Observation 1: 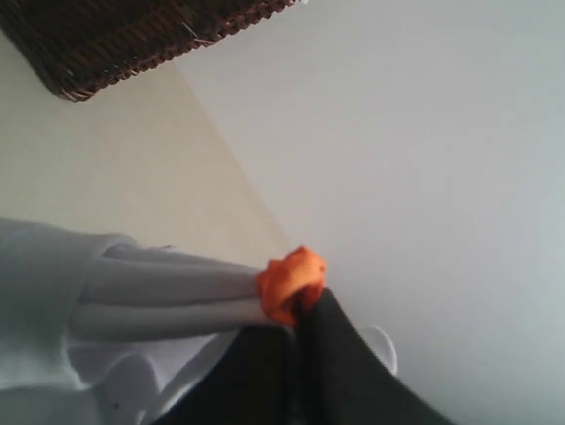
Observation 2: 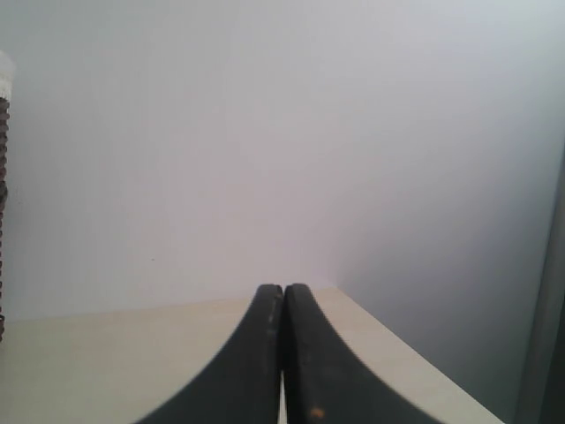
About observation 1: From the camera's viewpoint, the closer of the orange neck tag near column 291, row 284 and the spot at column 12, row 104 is the orange neck tag near column 291, row 284.
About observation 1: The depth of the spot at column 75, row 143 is 575 millimeters.
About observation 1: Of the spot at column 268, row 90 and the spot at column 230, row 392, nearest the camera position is the spot at column 230, row 392.
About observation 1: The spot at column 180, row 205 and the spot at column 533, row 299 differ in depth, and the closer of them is the spot at column 180, row 205.
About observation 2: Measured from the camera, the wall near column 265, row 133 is 684 millimeters away.
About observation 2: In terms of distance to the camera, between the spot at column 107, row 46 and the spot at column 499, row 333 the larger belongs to the spot at column 499, row 333.
